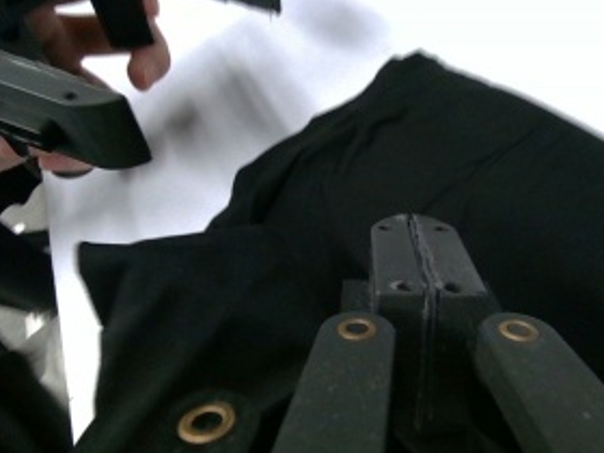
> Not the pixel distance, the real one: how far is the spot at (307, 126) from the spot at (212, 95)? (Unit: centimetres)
Looks like 7.9 cm.
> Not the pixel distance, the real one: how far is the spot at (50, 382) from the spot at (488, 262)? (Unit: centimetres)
Looks like 34.6 cm.
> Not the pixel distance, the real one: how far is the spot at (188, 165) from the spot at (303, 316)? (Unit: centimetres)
Looks like 11.7 cm.
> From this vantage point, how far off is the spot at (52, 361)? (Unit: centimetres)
Roughly 38.1 cm.
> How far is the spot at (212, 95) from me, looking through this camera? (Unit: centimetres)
Approximately 25.2 cm.
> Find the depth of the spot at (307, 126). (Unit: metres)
It's 0.195 m away.
